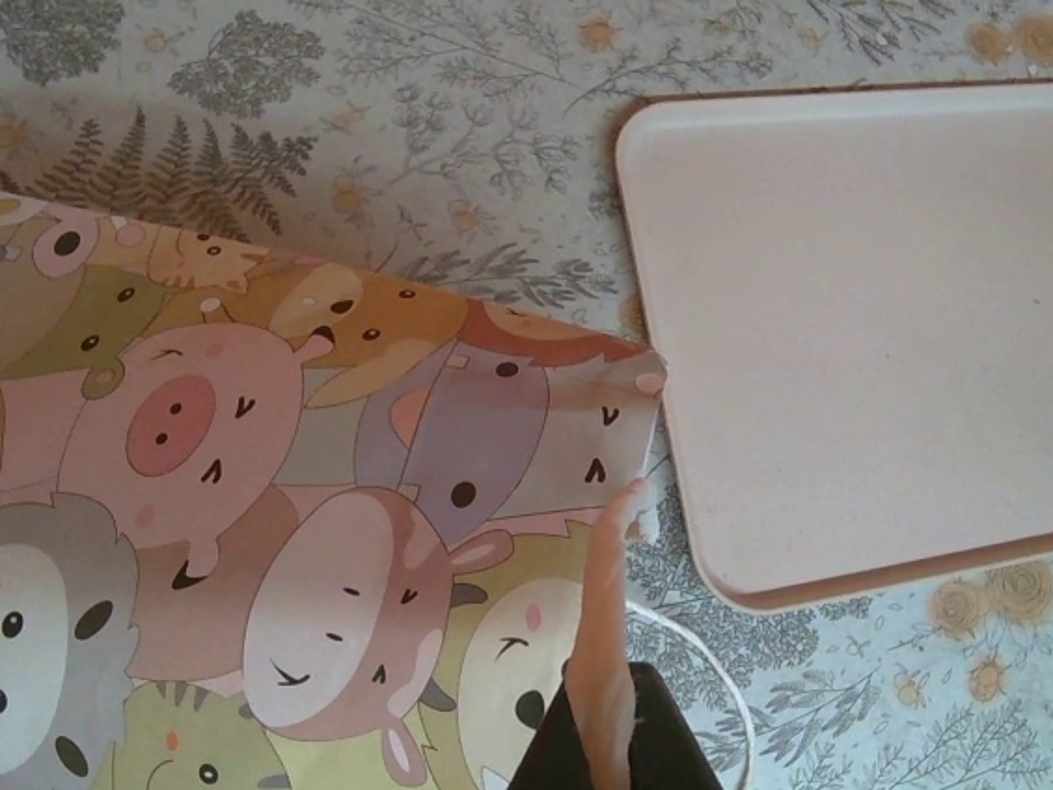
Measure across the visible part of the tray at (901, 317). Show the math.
Physical size ≈ 27.9 cm
Edge pixels: (902, 90), (928, 576)
Size in pixels = √((928 − 902)² + (576 − 90)²) = 487 px
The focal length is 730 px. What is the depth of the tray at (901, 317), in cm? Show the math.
Depth = focal length × physical size ÷ size in pixels = 730 × 27.9 ÷ 487 = 41.8 cm
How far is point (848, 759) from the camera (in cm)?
35.0
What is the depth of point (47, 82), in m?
0.342
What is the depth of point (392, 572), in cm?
15.2
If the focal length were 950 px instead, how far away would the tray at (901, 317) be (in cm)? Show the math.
Depth = focal length × physical size ÷ size in pixels = 950 × 27.9 ÷ 487 = 54.4 cm
